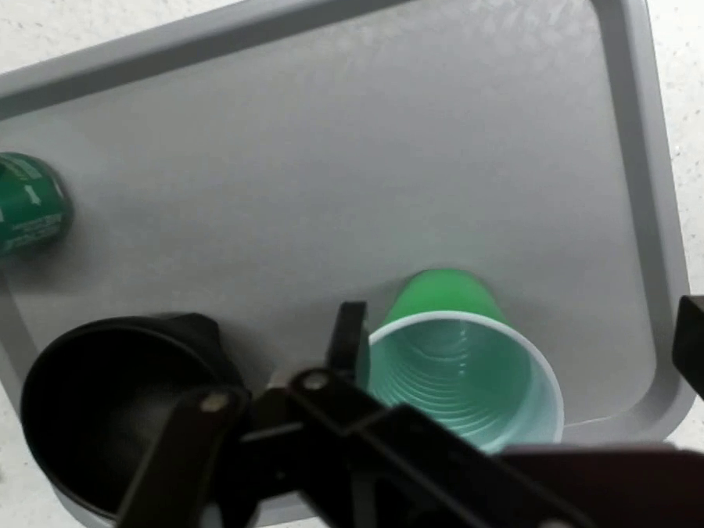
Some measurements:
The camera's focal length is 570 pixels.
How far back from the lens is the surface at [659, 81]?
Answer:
It's 27.3 cm away.
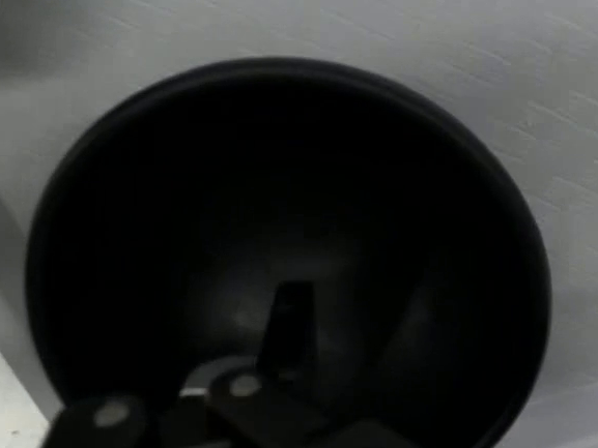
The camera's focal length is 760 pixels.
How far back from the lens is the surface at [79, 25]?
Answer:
It's 22.0 cm away.
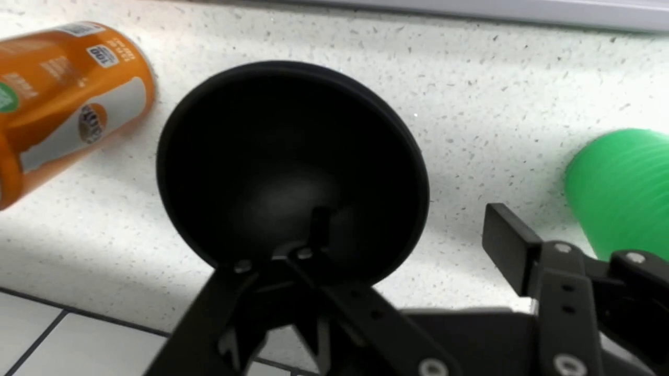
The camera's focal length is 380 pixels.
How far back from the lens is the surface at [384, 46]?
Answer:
It's 19.0 cm away.
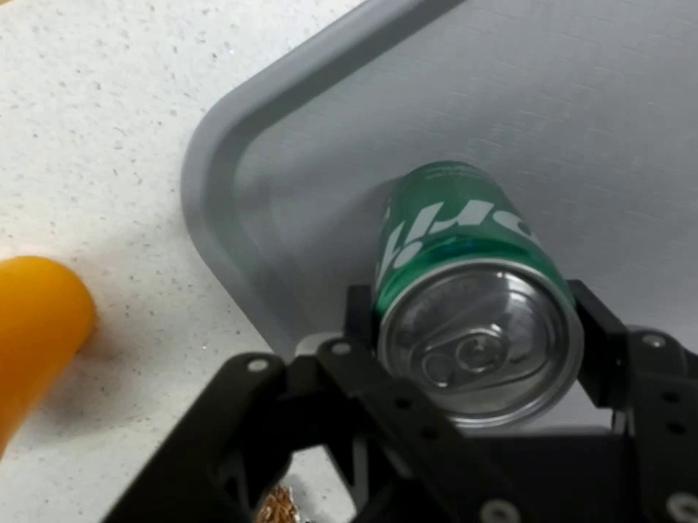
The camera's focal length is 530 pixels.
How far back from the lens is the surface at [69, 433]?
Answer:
It's 31.7 cm away.
